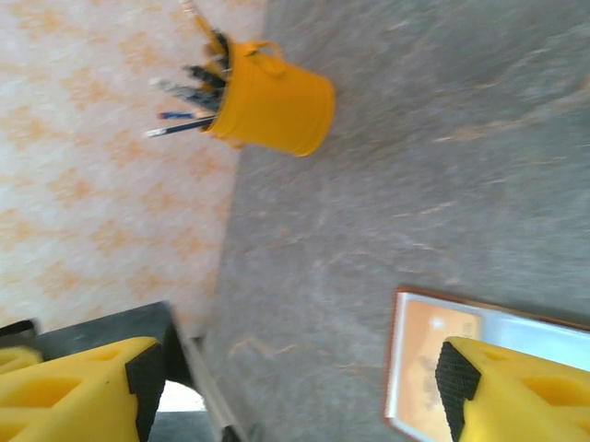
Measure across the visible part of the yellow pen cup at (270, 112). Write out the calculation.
True size ~ 8.4 cm
Endpoints: (262, 145), (285, 62)
Size in the image = sqrt((285 - 262)**2 + (145 - 62)**2) = 86 px
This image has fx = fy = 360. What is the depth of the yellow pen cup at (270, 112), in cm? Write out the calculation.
Depth = focal length * true size / size in the image = 360 * 8.4 / 86 = 35.2 cm
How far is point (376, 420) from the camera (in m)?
0.285
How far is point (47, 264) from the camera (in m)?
0.500
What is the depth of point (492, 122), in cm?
23.3
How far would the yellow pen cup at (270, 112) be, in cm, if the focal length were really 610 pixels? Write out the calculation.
Depth = focal length * true size / size in the image = 610 * 8.4 / 86 = 59.6 cm
